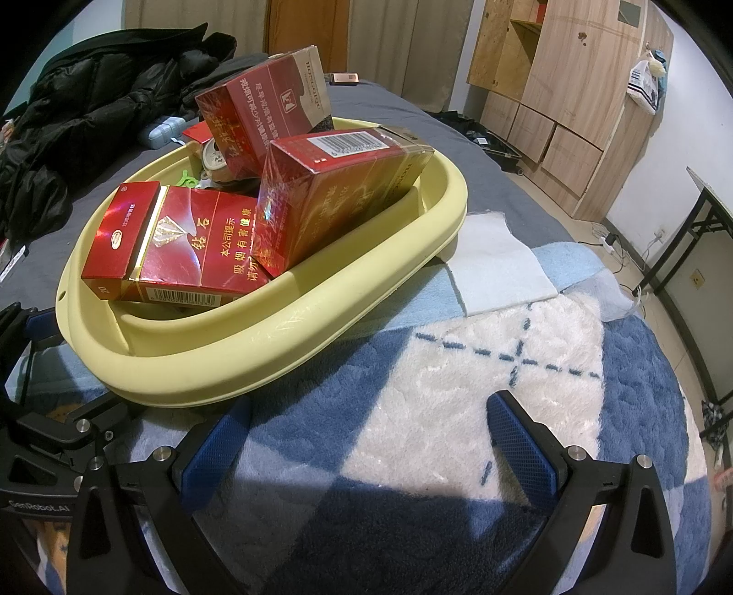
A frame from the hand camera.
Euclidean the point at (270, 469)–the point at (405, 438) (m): 0.061
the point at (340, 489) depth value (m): 0.100
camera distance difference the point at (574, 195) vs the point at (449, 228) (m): 1.035
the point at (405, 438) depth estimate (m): 0.114
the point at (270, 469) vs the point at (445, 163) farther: point at (445, 163)
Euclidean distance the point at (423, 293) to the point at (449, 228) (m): 0.045
